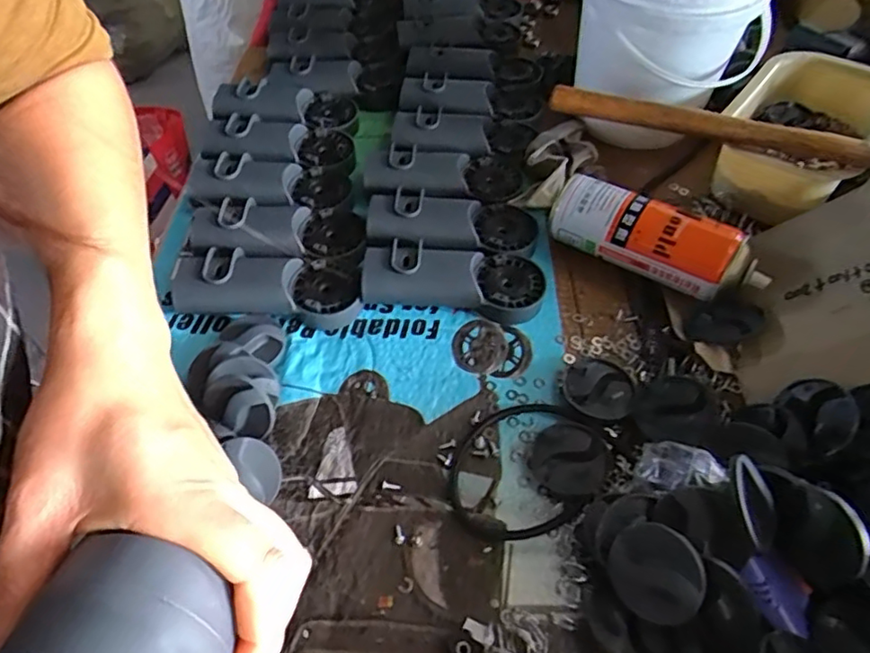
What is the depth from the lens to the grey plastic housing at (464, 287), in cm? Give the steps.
Edge pixels: (361, 271), (546, 292)
Physical span across the line of sight ≈ 16.8 cm
Span in the image = √((546 − 361)² + (292 − 271)²) = 186 px
Focal length ≈ 600 px
Depth = focal length × physical span ÷ span in the image = 600 × 16.8 ÷ 186 = 54.2 cm
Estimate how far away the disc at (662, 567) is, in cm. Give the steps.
Edge pixels: (656, 522), (656, 625)
Physical span across the line of sight ≈ 6.2 cm
Span in the image = 625 − 522 = 103 px
Depth = focal length × physical span ÷ span in the image = 600 × 6.2 ÷ 103 = 36.1 cm
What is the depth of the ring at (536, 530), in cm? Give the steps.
Edge pixels: (450, 462), (609, 462)
Physical span across the line of sight ≈ 11.9 cm
Span in the image = 609 − 450 = 159 px
Depth = focal length × physical span ÷ span in the image = 600 × 11.9 ÷ 159 = 44.9 cm
